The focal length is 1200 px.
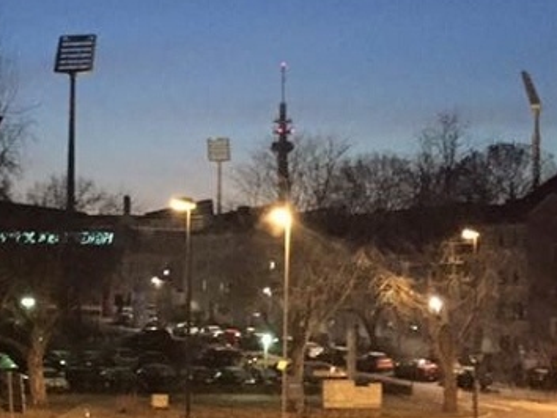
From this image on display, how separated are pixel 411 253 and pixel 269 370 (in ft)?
37.9

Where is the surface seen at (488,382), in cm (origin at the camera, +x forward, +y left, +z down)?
(7862, -1367, 1134)

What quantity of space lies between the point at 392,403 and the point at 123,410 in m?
16.2

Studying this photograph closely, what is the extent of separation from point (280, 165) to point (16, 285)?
21111mm

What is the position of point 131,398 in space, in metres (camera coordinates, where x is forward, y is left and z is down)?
(60.05, 7.43, 9.59)

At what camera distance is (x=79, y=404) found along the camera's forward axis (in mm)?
57794

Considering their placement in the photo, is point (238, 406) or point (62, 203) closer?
point (238, 406)

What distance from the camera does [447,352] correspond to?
5876 centimetres

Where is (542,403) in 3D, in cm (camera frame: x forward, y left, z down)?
(6868, -1495, 1105)

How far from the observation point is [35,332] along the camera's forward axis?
54.0 metres

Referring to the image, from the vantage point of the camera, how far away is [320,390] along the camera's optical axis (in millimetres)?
70103

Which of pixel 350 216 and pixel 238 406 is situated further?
pixel 350 216

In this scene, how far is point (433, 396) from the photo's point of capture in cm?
7028

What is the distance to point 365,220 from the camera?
7837 centimetres

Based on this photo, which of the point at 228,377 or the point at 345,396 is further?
the point at 228,377

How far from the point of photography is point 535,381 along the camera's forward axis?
79.6 meters

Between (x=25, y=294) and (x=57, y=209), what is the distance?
16.4 m

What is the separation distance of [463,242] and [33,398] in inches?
832

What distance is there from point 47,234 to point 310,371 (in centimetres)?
2214

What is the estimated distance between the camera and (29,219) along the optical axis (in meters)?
61.2

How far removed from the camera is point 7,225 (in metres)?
58.1
